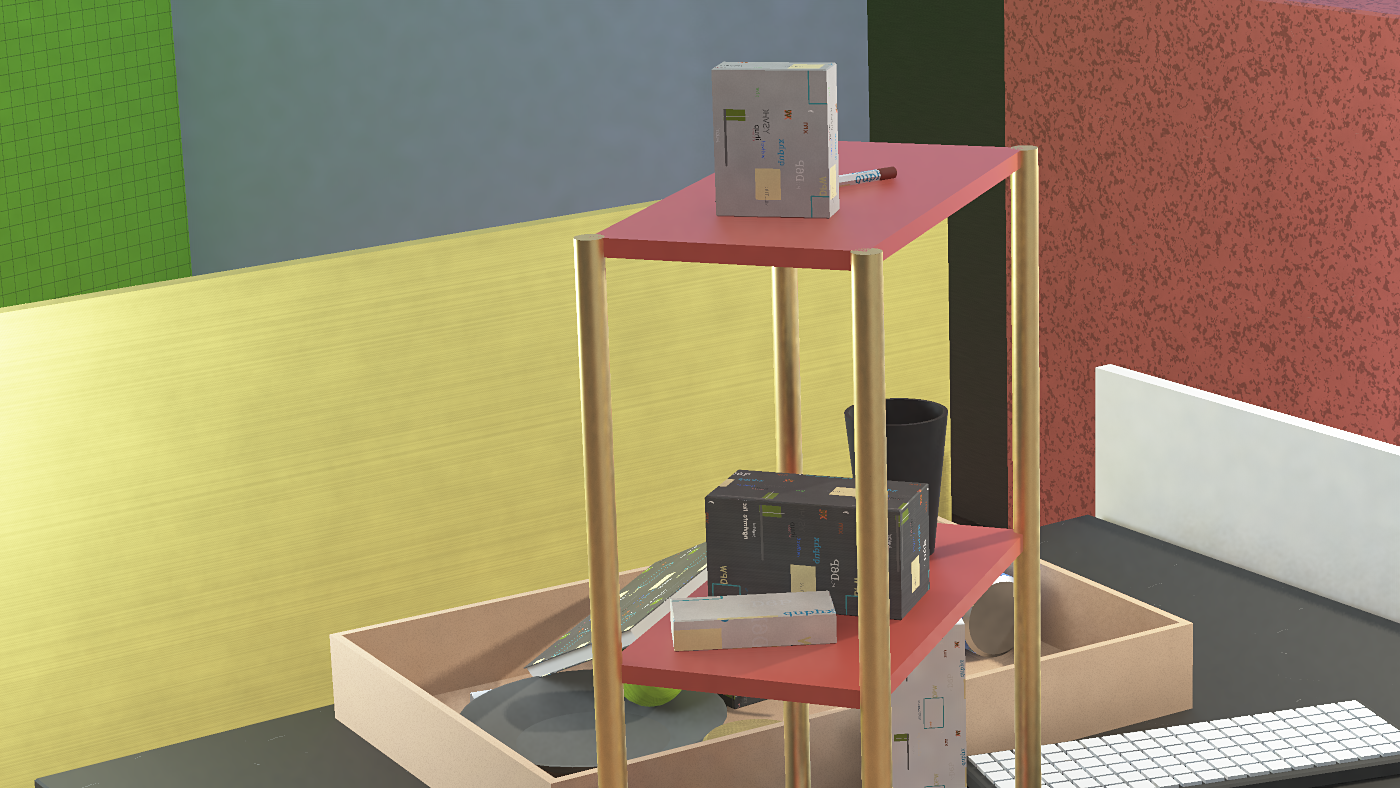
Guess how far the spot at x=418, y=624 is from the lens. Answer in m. 2.59m
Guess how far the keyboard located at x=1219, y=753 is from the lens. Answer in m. 2.39m
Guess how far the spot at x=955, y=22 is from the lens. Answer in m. 4.86m
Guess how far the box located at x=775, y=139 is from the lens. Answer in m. 1.82m
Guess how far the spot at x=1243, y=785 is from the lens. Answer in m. 2.34m
